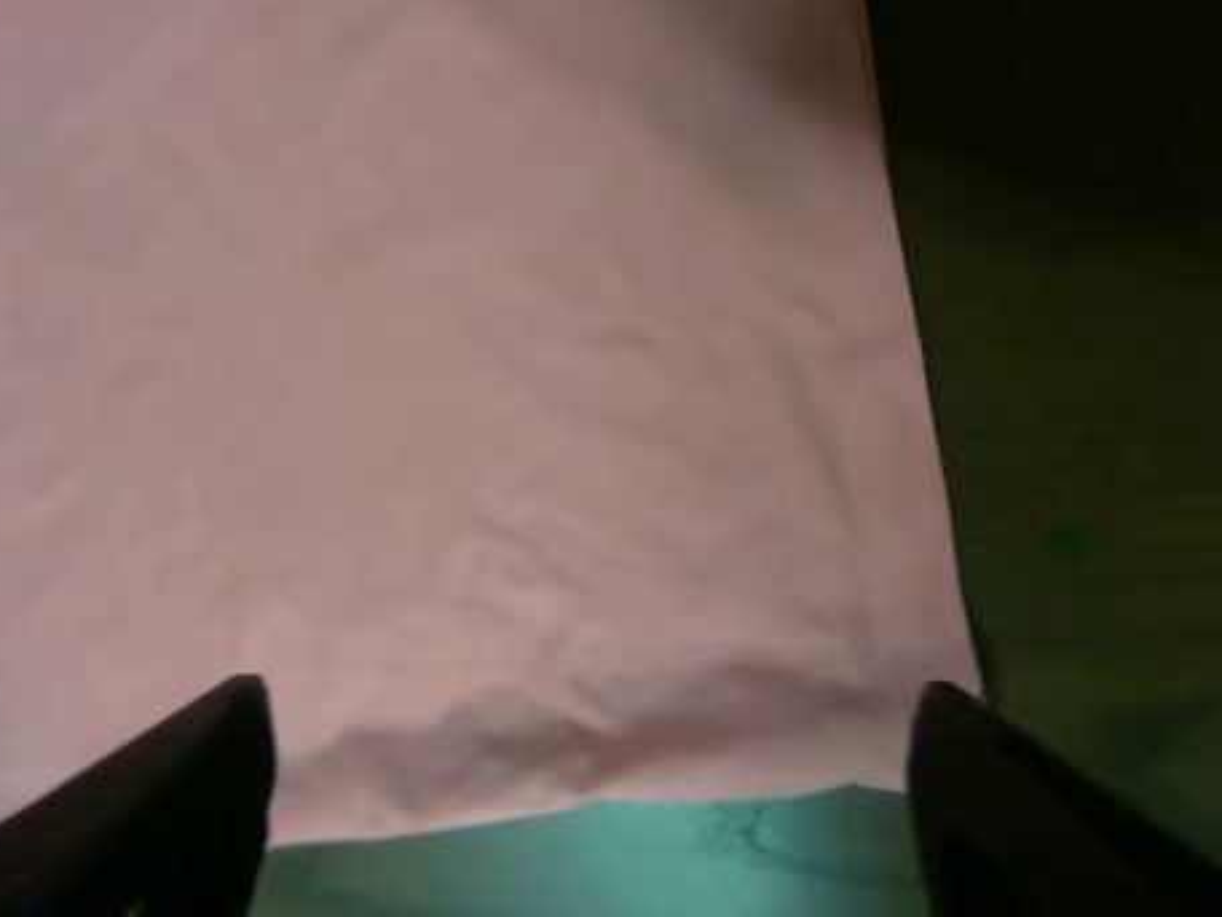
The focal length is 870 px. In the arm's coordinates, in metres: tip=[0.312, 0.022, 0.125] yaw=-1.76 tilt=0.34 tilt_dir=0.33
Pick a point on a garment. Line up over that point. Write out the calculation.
Garment: at (336, 355)
Spot straight below the gripper: (686, 497)
Gap right in the image ~ -0.096 m
Gap up in the image ~ 0.036 m
Image right, in the arm's axes = (cos(yaw), sin(yaw)) = (cos(-1.76), sin(-1.76)) = (-0.188, -0.982)
Image up, in the arm's axes = (-sin(yaw), cos(yaw)) = (0.982, -0.188)
Move = gap right * image right + gap up * image up = -0.096 * (-0.188, -0.982) + 0.036 * (0.982, -0.188) = (0.053, 0.088) m
Goal = tip + move = (0.312, 0.022) + (0.053, 0.088) = (0.365, 0.110) m
Distance to move = sqrt(0.053**2 + 0.088**2) = 0.103 m
Lined up before the move (within 0.02 m)? 0.103 >= 0.02, so no
